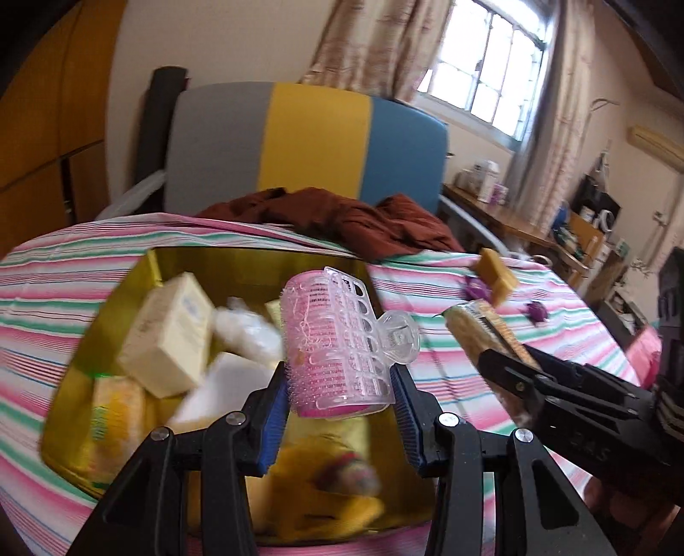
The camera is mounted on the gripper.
<question>which one closer to camera, pixel (435, 362) or pixel (263, 229)?</question>
<answer>pixel (435, 362)</answer>
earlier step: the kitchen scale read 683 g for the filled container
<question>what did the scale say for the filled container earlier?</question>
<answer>683 g</answer>
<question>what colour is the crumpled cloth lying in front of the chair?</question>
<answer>it's a dark reddish brown.</answer>
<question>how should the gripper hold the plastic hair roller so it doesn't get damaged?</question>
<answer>gently, without squashing it</answer>
<question>what depth is pixel (131, 252) at
Use inches. Just the number.</question>
<answer>12.9</answer>
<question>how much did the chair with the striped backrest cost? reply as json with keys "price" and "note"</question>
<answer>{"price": null, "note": "can't tell the price from a photo"}</answer>
<question>Need to know if the spot near (475, 329) is further from the camera than the gold box near (128, 291). Answer yes or no.</question>
<answer>no</answer>
